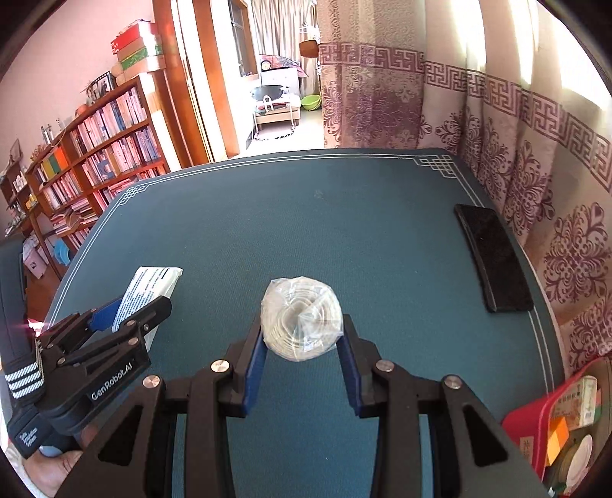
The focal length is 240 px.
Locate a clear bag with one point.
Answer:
(300, 318)

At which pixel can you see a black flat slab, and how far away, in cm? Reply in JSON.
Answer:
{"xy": [491, 256], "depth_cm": 21.4}

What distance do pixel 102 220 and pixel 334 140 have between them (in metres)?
0.539

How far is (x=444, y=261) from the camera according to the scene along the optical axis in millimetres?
230

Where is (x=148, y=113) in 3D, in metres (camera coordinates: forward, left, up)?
(0.802, 0.755, 0.731)

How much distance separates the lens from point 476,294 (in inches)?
7.82

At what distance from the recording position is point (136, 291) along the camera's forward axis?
0.569 feet

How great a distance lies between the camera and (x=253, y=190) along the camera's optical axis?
0.348 meters

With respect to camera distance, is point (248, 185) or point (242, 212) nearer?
point (242, 212)

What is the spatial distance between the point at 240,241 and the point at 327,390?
0.196 m

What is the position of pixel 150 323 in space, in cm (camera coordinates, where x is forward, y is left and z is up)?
(14.2, 11.1, -4.5)

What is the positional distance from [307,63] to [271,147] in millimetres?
2516

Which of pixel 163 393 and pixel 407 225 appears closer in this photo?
pixel 163 393

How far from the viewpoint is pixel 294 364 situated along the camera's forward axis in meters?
0.184

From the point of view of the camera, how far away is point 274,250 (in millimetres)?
266

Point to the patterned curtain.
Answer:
[516,145]

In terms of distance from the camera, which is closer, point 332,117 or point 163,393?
point 163,393

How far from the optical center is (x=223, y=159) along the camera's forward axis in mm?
1443

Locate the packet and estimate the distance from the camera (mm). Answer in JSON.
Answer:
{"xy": [147, 285], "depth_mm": 175}

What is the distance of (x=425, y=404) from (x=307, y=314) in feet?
0.198

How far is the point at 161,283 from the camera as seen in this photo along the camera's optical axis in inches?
6.84
